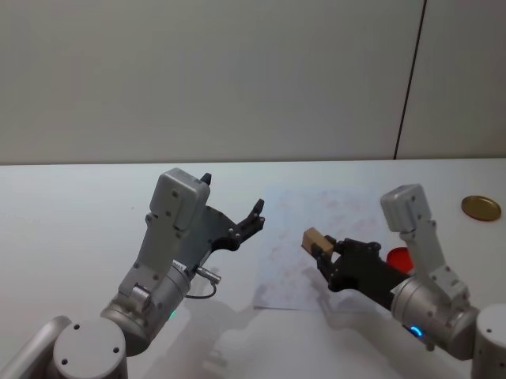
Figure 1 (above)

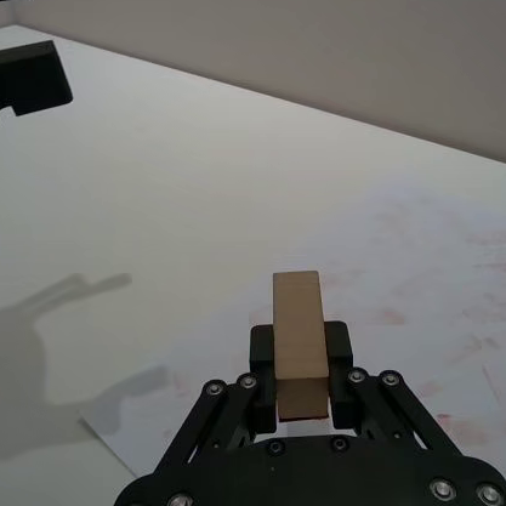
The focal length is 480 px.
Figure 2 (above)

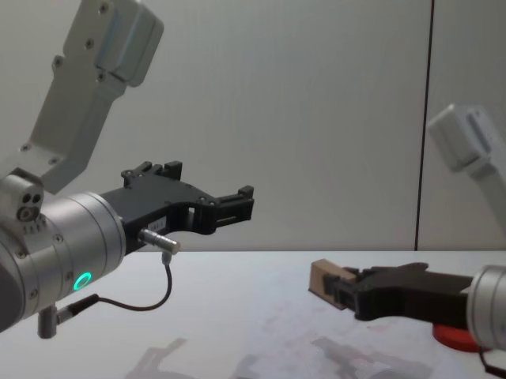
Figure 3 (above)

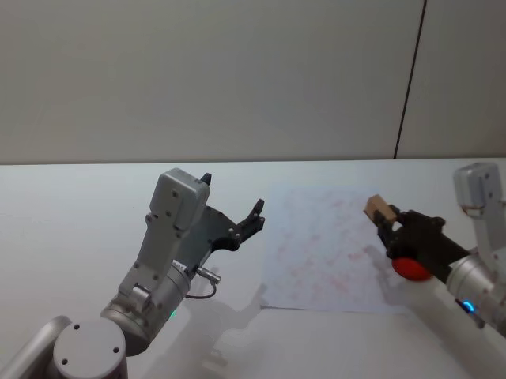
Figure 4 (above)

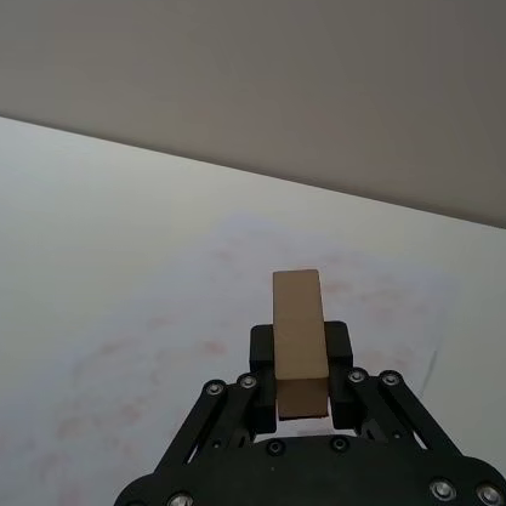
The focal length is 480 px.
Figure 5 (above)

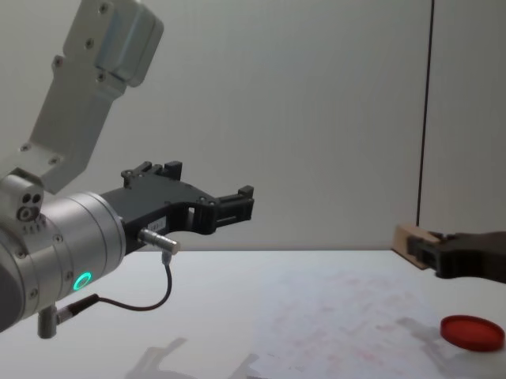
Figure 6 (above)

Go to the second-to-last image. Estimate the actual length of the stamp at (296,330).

close to 0.052 m

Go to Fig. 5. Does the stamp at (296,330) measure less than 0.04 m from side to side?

yes

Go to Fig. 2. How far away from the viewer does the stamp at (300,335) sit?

Maybe 0.168 m.

